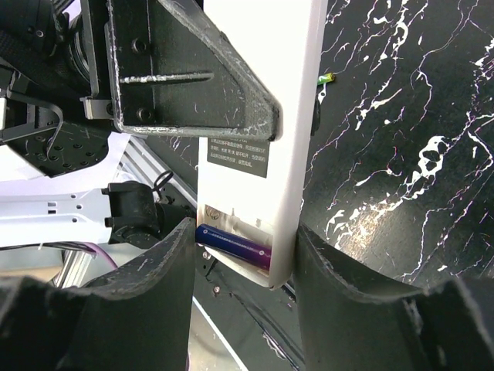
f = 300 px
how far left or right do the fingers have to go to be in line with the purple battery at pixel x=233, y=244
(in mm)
6 left

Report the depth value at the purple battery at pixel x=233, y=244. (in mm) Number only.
135

